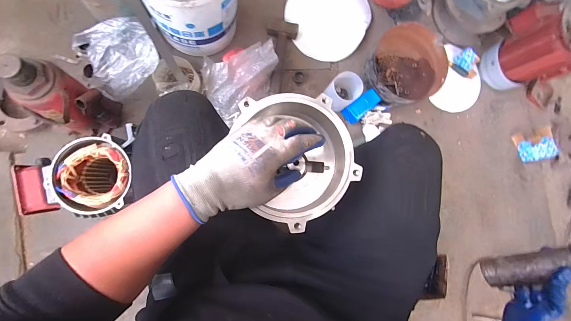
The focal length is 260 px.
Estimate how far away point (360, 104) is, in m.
0.861
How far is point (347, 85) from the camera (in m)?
0.814
